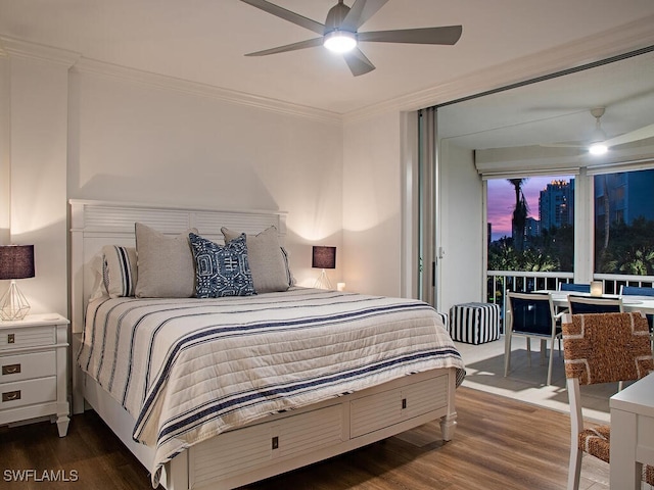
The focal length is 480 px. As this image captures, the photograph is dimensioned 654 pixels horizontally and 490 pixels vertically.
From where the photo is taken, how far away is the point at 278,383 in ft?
7.04

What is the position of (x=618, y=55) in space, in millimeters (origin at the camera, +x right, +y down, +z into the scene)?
(1957, -1271, 3248)

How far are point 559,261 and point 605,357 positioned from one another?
4.40 meters

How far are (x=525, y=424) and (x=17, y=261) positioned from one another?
11.3 feet

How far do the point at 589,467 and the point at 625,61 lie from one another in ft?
9.00

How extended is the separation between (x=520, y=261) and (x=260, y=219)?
12.3ft

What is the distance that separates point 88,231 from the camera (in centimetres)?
356

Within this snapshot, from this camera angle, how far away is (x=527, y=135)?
223 inches

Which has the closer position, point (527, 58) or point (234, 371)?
point (234, 371)

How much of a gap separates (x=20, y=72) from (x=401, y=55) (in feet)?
8.72

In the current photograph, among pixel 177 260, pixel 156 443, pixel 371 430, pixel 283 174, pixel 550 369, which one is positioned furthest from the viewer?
pixel 283 174

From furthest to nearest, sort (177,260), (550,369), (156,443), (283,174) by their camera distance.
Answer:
1. (283,174)
2. (550,369)
3. (177,260)
4. (156,443)

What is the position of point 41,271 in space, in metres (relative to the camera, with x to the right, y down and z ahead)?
(-2.00, 0.18, 3.39)

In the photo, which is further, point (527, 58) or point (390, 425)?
point (527, 58)

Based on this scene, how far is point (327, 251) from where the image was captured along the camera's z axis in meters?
4.76

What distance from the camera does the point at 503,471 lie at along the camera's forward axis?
2545mm

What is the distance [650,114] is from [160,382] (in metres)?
4.32

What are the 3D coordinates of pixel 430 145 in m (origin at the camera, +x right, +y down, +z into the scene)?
(0.99, -0.95, 4.63)

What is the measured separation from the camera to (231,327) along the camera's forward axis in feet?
7.00

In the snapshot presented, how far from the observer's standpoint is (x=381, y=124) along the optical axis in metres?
4.82

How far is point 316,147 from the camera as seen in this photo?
199 inches

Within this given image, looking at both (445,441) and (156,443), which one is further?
(445,441)

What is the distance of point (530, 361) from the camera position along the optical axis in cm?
480
